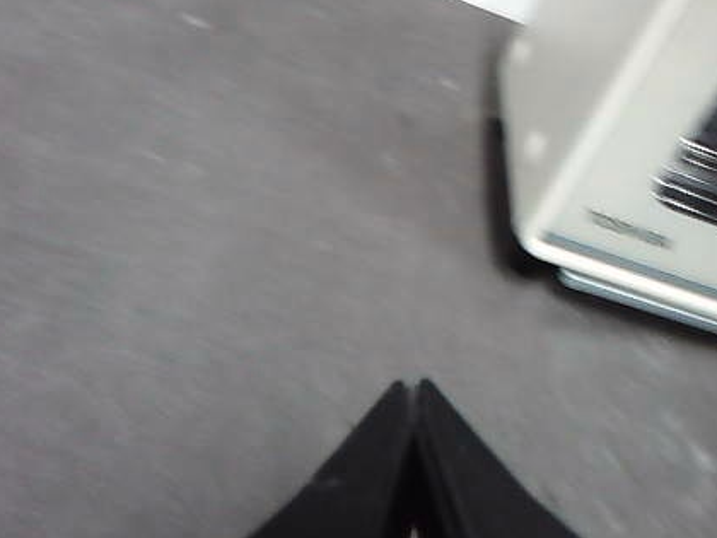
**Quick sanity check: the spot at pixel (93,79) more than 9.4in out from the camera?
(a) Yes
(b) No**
(a) Yes

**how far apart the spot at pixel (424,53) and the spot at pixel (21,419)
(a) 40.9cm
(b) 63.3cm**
(a) 40.9cm

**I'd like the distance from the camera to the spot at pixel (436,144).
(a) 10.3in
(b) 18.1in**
(b) 18.1in

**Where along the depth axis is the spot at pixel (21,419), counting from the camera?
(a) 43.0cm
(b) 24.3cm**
(b) 24.3cm

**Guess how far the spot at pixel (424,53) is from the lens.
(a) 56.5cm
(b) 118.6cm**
(a) 56.5cm

